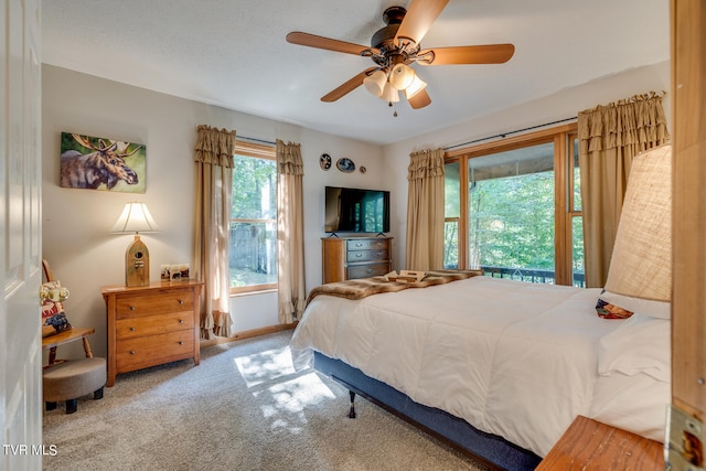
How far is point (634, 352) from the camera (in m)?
0.985
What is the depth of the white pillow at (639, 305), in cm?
57.8
